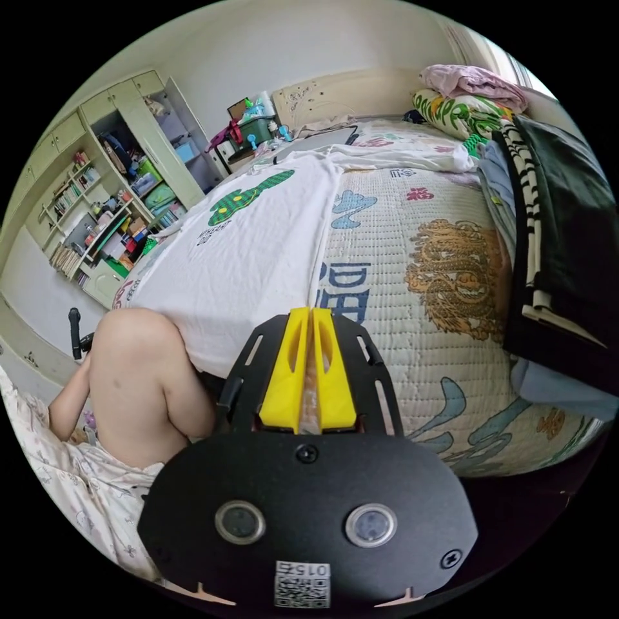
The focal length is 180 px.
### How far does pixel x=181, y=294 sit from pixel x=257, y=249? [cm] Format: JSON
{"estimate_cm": 21.2}

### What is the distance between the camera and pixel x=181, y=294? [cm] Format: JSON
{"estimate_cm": 36.1}

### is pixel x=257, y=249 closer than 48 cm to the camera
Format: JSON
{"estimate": true}

